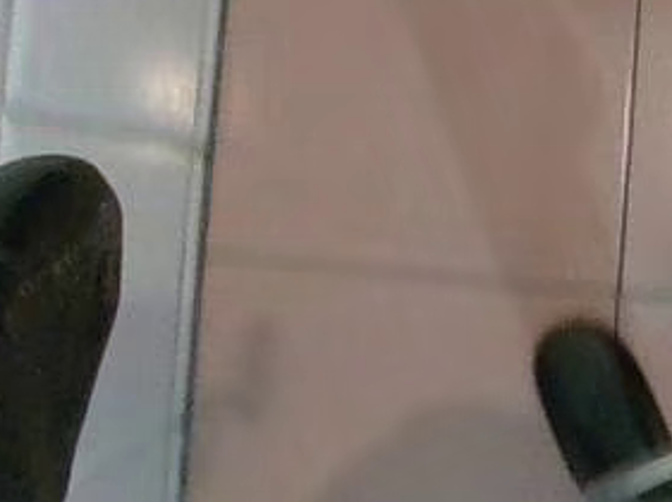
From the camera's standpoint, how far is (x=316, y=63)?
660 mm

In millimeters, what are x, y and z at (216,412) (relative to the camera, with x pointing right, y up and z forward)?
(-83, -111, 697)

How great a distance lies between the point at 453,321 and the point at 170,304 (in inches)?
7.50

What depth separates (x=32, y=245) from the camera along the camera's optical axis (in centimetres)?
8.2

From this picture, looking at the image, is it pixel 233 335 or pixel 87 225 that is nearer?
pixel 87 225

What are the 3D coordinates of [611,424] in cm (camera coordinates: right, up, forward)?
(16.9, -10.5, 60.2)

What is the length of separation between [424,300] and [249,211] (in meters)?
0.135

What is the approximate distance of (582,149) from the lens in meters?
0.628

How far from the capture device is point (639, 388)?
0.619 m

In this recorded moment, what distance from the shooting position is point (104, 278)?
100 mm

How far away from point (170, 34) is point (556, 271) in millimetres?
292

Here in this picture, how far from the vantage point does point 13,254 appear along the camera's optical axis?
7.9 cm

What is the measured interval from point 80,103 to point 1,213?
43.9 centimetres

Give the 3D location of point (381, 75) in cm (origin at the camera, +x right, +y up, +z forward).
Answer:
(3.1, 12.0, 65.1)

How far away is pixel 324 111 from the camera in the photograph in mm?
661

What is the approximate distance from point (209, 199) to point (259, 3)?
0.141m

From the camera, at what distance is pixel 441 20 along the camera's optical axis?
0.640 meters

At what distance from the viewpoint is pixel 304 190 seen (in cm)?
66.8

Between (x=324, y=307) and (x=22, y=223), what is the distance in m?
0.593
